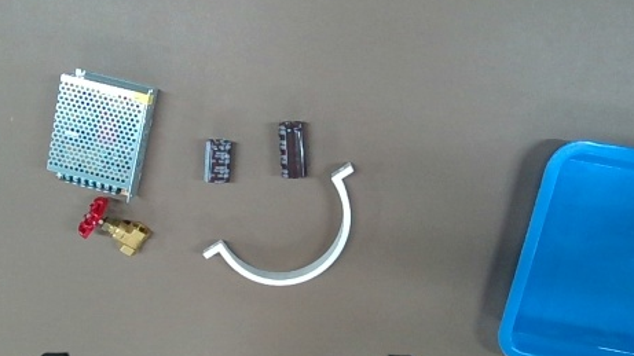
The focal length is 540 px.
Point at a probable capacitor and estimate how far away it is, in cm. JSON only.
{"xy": [294, 149], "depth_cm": 59.0}
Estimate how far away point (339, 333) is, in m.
0.654
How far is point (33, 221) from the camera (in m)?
0.649
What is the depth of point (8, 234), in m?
0.654
